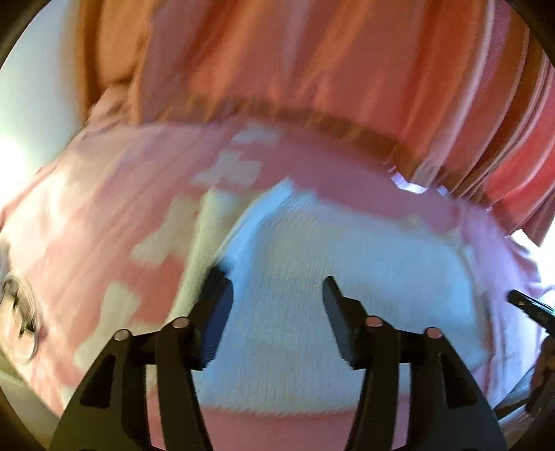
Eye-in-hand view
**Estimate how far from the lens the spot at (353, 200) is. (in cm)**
~36.1 cm

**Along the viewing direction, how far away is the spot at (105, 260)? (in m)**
~0.191 m

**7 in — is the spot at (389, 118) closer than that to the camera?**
nope

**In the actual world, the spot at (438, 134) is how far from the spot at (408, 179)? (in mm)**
~136 mm

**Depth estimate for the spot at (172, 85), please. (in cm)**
~32.7 cm

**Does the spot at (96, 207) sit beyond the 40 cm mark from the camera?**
nope

